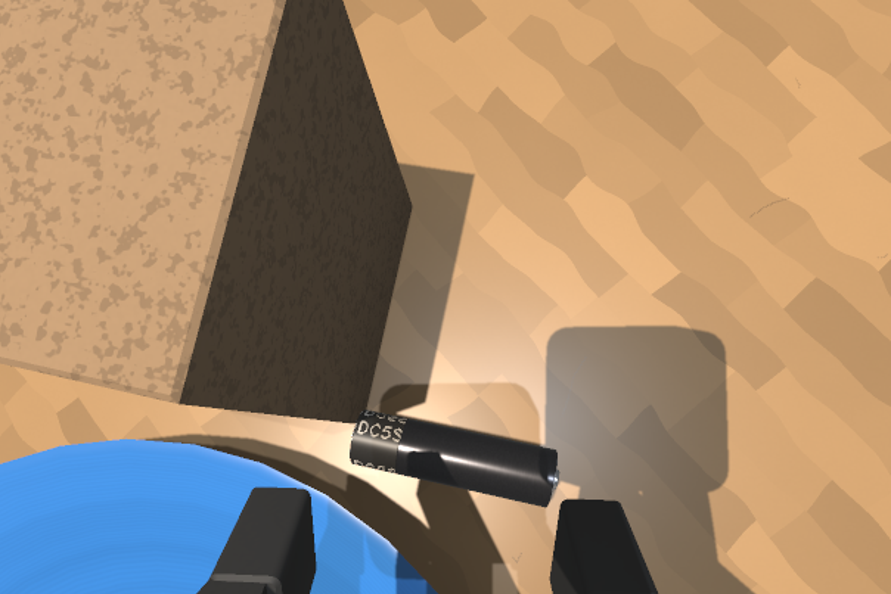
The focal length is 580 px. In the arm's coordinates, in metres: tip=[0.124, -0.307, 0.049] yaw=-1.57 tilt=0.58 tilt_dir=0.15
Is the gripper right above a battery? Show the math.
Battery: at (455, 457)
Where the gripper would land: (461, 489)
Error right in the image ~ -0.001 m
Error up in the image ~ 0.009 m
Image right, in the arm's axes = (cos(yaw), sin(yaw)) = (cos(-1.57), sin(-1.57)) = (0.001, -1.000)
Image up, in the arm's axes = (-sin(yaw), cos(yaw)) = (1.000, 0.001)
Move = error right * image right + error up * image up = -0.001 * (0.001, -1.000) + 0.009 * (1.000, 0.001) = (0.009, 0.001) m
New position = tip + move = (0.124, -0.307) + (0.009, 0.001) = (0.133, -0.306) m
Length of the move = sqrt(0.009**2 + 0.001**2) = 0.009 m
Lined up (within 0.02 m)? 0.009 < 0.02, so yes
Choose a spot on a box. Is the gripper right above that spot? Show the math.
Box: at (171, 199)
Where the gripper would land: (461, 489)
Error right in the image ~ -0.030 m
Error up in the image ~ 0.040 m
Image right, in the arm's axes = (cos(yaw), sin(yaw)) = (cos(-1.57), sin(-1.57)) = (0.001, -1.000)
Image up, in the arm's axes = (-sin(yaw), cos(yaw)) = (1.000, 0.001)
Move = error right * image right + error up * image up = -0.030 * (0.001, -1.000) + 0.040 * (1.000, 0.001) = (0.040, 0.030) m
New position = tip + move = (0.124, -0.307) + (0.040, 0.030) = (0.164, -0.277) m
Length of the move = sqrt(0.040**2 + 0.030**2) = 0.050 m
Lined up (within 0.02 m)? 0.050 >= 0.02, so no
